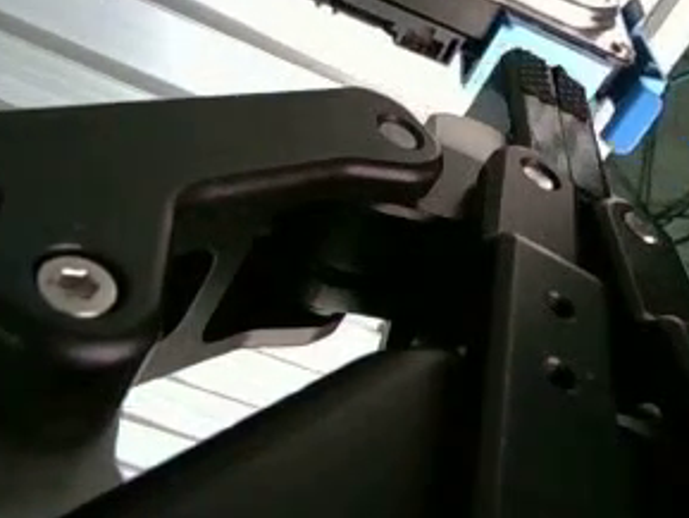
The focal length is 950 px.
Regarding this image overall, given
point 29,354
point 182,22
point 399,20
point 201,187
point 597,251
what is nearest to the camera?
point 29,354

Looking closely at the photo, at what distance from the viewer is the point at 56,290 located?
2.96 inches

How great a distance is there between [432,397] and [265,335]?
30 millimetres

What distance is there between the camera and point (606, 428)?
0.081m

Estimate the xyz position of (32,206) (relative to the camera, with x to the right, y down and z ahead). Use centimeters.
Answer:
(-2.5, -0.5, 8.1)

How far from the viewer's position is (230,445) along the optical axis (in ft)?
0.247

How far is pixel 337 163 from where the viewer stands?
104 millimetres

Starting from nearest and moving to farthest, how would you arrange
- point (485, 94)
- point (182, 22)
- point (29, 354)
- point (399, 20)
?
point (29, 354)
point (485, 94)
point (399, 20)
point (182, 22)

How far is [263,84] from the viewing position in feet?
1.275

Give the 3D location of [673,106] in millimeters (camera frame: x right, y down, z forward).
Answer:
(477, -220, 1313)

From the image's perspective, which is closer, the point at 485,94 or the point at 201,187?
the point at 201,187

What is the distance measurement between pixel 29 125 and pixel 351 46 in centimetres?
29.5

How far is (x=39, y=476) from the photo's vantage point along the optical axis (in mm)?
74

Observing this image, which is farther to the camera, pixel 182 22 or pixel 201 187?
pixel 182 22

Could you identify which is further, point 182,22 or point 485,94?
point 182,22

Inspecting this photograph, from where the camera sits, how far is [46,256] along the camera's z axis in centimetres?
7.8

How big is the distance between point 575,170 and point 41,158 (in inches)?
3.05

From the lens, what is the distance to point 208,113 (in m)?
0.102

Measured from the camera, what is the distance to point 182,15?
0.371 metres

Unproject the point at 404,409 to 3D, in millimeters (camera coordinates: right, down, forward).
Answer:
(5, 13, 85)

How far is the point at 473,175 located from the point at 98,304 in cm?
6.4

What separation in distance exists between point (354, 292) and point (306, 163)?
19 millimetres

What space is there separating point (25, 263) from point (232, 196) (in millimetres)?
24
